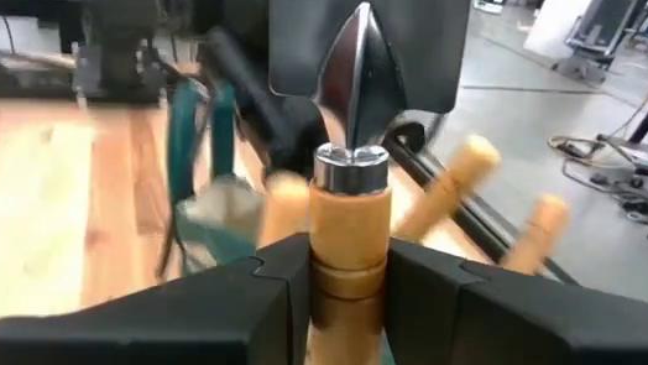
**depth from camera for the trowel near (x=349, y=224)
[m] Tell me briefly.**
About 0.08 meters.

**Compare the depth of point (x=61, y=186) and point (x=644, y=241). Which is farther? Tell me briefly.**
Farther: point (x=644, y=241)

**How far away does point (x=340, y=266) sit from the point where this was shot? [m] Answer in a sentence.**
It's about 0.09 meters away.

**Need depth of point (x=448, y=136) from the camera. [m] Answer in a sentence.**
I'd estimate 3.02 meters.

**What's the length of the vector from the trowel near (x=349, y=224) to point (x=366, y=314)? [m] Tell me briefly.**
roughly 0.02 meters

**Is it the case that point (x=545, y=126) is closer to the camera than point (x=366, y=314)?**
Nope.

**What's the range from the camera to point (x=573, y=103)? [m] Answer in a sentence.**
It's roughly 4.36 meters from the lens.

